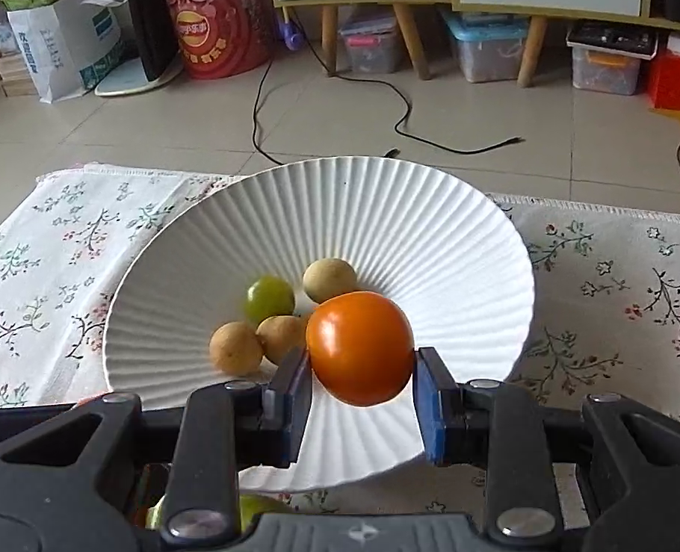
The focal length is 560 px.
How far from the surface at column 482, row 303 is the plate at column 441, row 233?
0.054 m

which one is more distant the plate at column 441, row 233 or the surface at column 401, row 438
the plate at column 441, row 233

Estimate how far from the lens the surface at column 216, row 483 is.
0.067 m

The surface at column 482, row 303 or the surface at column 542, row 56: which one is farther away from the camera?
the surface at column 542, row 56

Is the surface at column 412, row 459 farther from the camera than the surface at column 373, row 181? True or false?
false

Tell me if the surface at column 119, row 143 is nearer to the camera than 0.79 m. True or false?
false

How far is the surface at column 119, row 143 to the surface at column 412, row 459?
1.181 m

